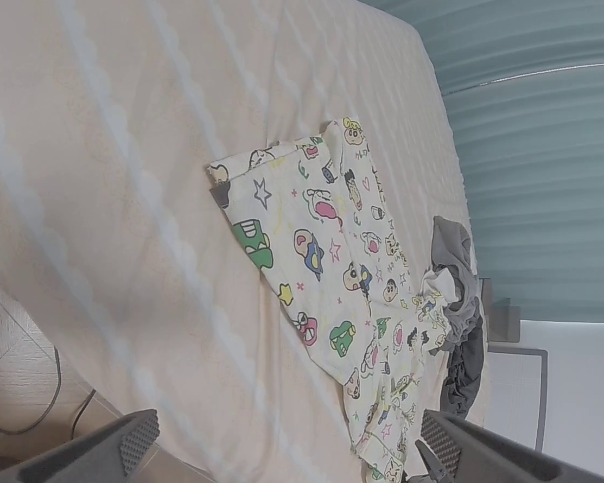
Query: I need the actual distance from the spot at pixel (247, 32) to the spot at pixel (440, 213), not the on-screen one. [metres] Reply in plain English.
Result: As the crow flies, the spot at pixel (247, 32) to the spot at pixel (440, 213) is 0.750 m.
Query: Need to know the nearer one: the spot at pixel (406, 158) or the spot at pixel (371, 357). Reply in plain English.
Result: Depth-wise, of the spot at pixel (406, 158) and the spot at pixel (371, 357), the nearer is the spot at pixel (371, 357).
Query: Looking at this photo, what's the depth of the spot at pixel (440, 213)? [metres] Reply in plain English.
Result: The distance between the camera and the spot at pixel (440, 213) comes out to 0.830 m.
